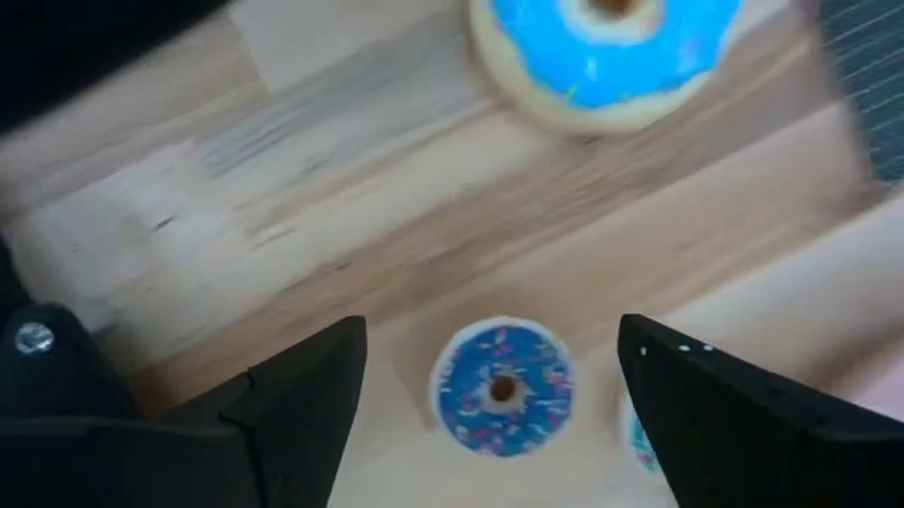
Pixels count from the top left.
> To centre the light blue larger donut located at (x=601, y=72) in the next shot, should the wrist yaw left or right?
right
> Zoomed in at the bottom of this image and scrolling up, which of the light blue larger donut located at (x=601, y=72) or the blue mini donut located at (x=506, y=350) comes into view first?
the blue mini donut
